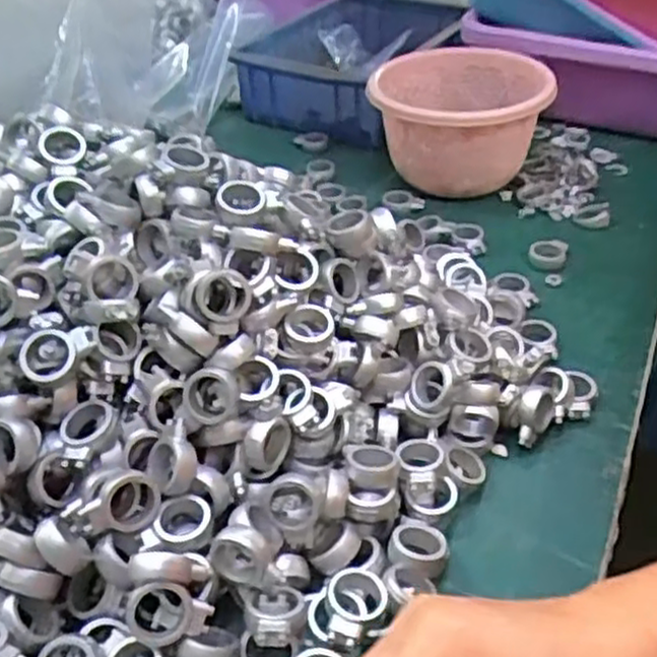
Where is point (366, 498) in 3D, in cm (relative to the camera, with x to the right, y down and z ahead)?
(1.8, 8.2, 37.8)

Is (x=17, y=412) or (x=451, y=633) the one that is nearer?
(x=451, y=633)

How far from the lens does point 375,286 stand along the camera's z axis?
0.445m

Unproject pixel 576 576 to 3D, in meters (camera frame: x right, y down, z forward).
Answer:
(0.118, 0.117, 0.370)

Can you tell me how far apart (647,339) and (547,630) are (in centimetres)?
29.0

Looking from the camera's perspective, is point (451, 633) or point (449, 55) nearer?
point (451, 633)

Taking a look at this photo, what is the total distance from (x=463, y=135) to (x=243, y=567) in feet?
1.217

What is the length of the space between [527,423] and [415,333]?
0.256 ft

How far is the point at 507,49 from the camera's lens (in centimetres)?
65.8

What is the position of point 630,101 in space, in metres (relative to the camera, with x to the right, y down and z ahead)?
(0.255, -0.192, 0.651)

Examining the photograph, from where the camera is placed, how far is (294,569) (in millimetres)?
356

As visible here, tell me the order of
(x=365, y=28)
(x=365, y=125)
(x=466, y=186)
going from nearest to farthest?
(x=466, y=186)
(x=365, y=125)
(x=365, y=28)

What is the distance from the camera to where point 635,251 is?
0.569 m

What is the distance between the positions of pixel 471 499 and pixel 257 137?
49.6 cm

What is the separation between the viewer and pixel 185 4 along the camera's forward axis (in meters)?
0.936

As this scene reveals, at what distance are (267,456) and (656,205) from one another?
0.400 m

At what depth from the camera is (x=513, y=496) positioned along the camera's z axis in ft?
1.338

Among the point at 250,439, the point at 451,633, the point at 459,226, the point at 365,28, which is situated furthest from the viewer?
the point at 365,28

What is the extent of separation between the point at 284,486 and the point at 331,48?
0.657 meters

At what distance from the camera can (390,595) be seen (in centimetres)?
34.5

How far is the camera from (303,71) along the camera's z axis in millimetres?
718

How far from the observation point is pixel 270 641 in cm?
31.8
